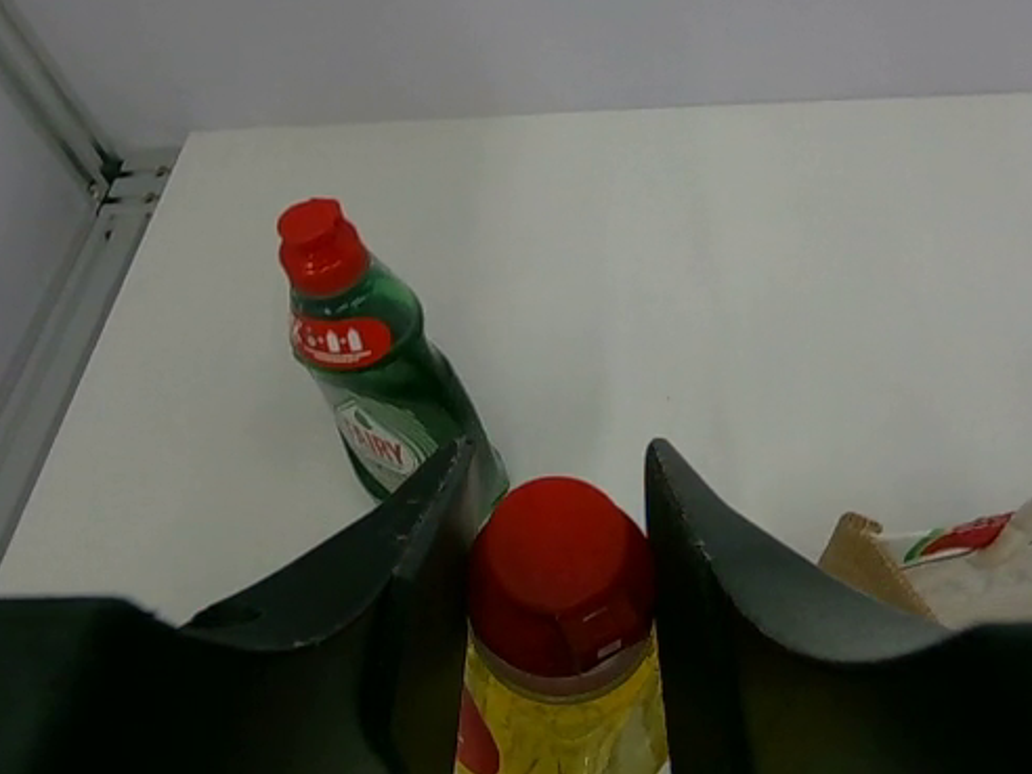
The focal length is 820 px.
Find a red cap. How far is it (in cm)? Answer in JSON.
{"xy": [563, 563], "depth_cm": 11.4}
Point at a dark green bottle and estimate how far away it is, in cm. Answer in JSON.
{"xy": [395, 391], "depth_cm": 33.1}
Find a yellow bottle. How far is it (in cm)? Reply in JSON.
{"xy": [563, 737], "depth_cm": 13.5}
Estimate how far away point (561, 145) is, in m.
0.606
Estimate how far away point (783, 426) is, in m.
0.454
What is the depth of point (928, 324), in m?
0.482
